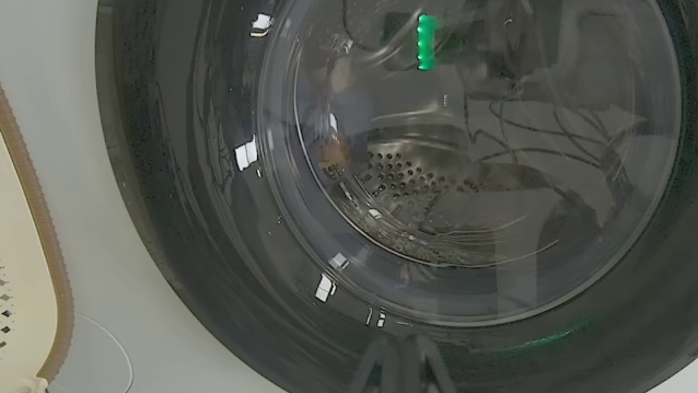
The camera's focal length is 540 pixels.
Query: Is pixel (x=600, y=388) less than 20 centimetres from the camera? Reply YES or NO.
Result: NO
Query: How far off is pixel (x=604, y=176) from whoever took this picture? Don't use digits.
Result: thirty-five centimetres
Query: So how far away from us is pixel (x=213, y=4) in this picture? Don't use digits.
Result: thirty-four centimetres
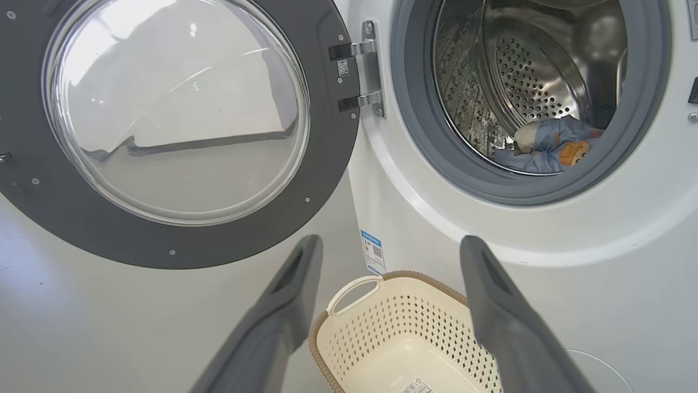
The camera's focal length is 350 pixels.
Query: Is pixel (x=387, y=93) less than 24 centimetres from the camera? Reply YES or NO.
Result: NO
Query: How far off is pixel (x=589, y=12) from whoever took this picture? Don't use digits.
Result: fifty-one centimetres
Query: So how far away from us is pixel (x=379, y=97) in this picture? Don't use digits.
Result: fifty-two centimetres
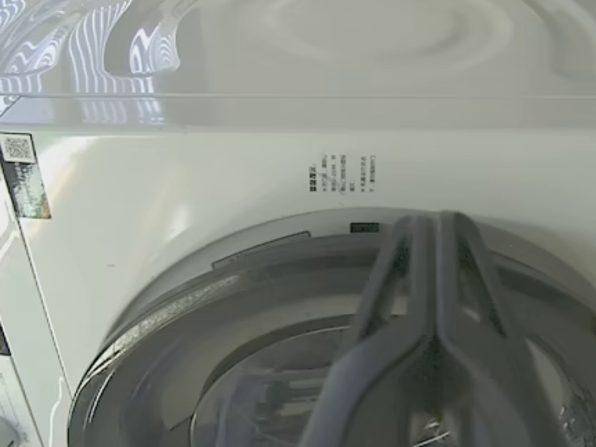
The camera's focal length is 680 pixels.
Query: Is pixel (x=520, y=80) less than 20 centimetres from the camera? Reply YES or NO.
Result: NO
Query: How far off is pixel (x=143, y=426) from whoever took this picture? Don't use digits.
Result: fifty-four centimetres
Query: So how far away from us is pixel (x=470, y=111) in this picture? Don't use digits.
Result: forty-two centimetres
